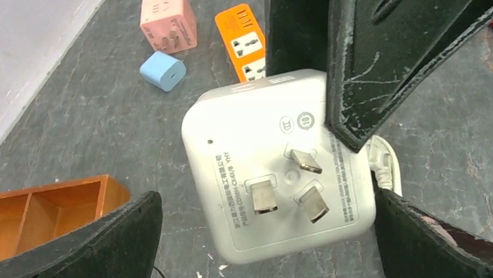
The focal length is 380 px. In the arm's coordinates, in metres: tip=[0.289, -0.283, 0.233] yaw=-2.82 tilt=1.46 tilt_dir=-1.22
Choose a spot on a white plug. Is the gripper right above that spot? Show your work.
White plug: pixel (285, 187)
Where the gripper would land: (266, 199)
Error right in the picture ≈ 0.013 m
Error up in the picture ≈ -0.011 m, ignoring height (the point only appears above the landing spot because of the viewpoint)
Picture right, in the arm's axes = (cos(yaw), sin(yaw)) = (cos(-2.82), sin(-2.82)) = (-0.949, -0.316)
Picture up, in the arm's axes = (-sin(yaw), cos(yaw)) = (0.316, -0.949)
Move = error right * picture right + error up * picture up = 0.013 * (-0.949, -0.316) + (-0.011) * (0.316, -0.949) = (-0.016, 0.006) m
New position = tip + move = (0.289, -0.283) + (-0.016, 0.006) = (0.273, -0.277) m
Distance to move = sqrt((-0.016)^2 + 0.006^2) = 0.017 m
Lined up (within 0.02 m)? 0.017 < 0.02, so yes
